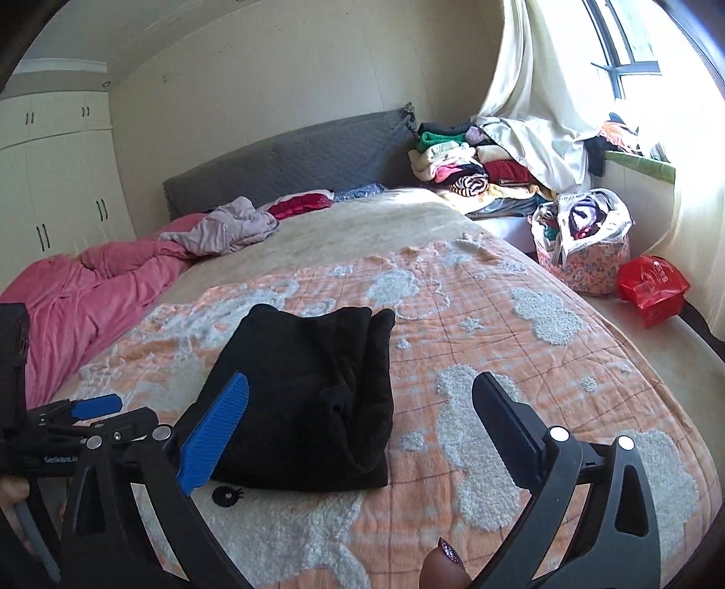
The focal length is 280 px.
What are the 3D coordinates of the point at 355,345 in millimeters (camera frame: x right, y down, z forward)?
(-4, 48, 279)

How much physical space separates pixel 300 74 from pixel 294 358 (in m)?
2.409

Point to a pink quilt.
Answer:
(81, 295)

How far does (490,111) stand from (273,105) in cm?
166.5

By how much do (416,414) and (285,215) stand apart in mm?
1599

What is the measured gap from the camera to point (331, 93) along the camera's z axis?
5.869 ft

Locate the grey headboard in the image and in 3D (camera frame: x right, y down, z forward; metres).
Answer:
(290, 167), at (-0.518, -0.968, 1.864)

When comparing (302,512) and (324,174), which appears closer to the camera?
(302,512)

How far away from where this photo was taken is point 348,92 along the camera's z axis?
5.878 feet

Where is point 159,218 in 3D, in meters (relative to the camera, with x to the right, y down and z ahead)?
(-1.990, -0.785, 2.153)

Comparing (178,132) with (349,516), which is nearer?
(349,516)

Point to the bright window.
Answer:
(635,41)

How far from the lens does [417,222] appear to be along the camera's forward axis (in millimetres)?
853

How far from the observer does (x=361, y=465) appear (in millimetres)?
162

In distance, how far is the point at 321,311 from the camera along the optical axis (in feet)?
1.539

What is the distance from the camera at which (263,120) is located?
186.3 centimetres

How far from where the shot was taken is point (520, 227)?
1.300 metres

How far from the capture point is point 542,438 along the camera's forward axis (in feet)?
0.196

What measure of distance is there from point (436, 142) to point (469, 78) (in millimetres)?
1016

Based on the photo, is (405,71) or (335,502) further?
(405,71)
